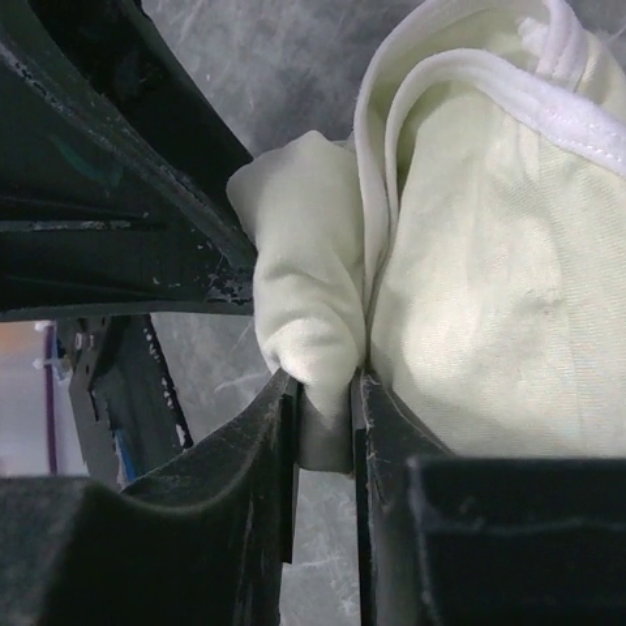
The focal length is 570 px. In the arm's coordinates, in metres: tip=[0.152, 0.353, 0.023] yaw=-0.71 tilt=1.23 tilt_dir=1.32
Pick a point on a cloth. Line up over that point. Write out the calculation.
Cloth: at (481, 261)
Spot straight below the gripper: (370, 381)
Error right in the picture ≈ 0.051 m
Error up in the picture ≈ 0.023 m
Picture right, in the arm's axes = (cos(yaw), sin(yaw)) = (cos(-0.71), sin(-0.71)) = (0.758, -0.652)
Picture up, in the arm's axes = (-sin(yaw), cos(yaw)) = (0.652, 0.758)
Move = error right × picture right + error up × picture up = 0.051 × (0.758, -0.652) + 0.023 × (0.652, 0.758) = (0.054, -0.016) m
New position = tip + move = (0.152, 0.353) + (0.054, -0.016) = (0.206, 0.337) m
Length of the move = √(0.054² + (-0.016)²) = 0.056 m
Lined up already (within 0.02 m)? 0.056 ≥ 0.02, so no
